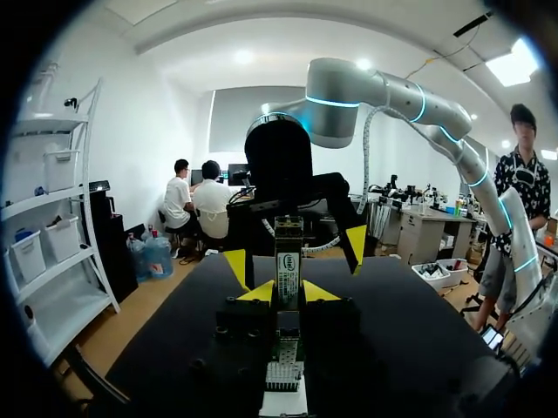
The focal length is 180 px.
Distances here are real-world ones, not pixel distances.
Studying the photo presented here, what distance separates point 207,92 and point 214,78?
0.538 metres

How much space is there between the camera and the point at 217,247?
6.362ft

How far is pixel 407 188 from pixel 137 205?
322.4cm

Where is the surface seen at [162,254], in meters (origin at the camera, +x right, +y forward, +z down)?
(-1.236, 1.478, 0.412)

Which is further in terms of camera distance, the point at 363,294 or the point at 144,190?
the point at 144,190

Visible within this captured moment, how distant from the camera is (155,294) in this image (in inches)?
47.87

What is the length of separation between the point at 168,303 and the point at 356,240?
0.396 meters

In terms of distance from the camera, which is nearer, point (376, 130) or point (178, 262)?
point (178, 262)

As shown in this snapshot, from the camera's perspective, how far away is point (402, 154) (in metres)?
2.562

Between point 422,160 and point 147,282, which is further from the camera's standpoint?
point 422,160

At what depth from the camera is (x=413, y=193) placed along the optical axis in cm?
173.9

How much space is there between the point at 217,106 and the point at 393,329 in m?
3.494

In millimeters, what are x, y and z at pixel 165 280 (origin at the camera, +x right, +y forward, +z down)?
(-1234, 1460, 684)

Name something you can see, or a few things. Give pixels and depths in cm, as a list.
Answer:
- module (288, 262): 9.7 cm

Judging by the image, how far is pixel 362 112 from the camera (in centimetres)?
255.8

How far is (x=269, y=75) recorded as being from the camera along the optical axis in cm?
222.4

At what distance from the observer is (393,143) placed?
2562 millimetres

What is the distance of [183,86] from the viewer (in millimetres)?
2125
